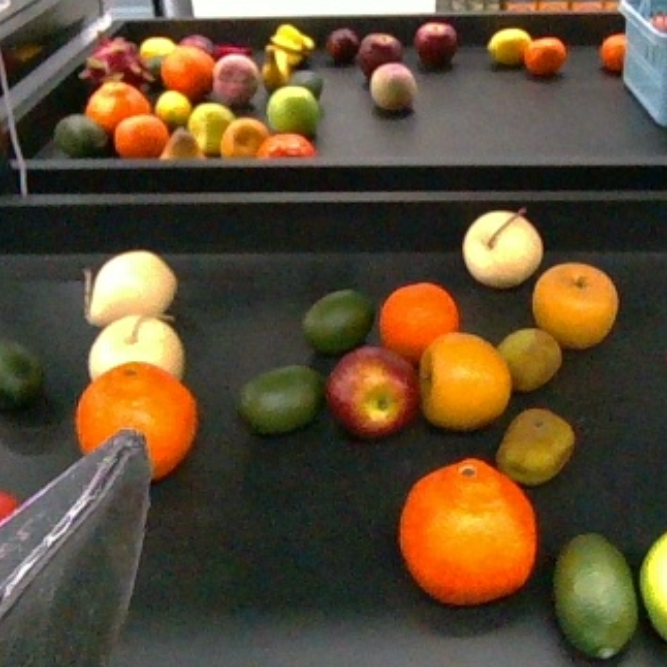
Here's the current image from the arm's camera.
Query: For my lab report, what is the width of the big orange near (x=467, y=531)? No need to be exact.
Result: 0.10 meters wide.
